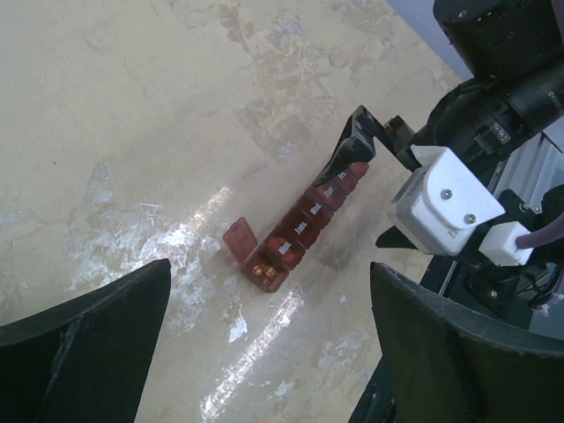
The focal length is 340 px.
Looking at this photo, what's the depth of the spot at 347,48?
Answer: I'd say 50.0 cm.
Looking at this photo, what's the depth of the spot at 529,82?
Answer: I'd say 21.4 cm.
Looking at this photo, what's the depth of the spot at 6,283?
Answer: I'd say 25.9 cm.
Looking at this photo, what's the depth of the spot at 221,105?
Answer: I'd say 38.5 cm.
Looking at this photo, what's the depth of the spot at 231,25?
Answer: I'd say 42.7 cm.
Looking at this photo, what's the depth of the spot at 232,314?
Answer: I'd say 31.7 cm.
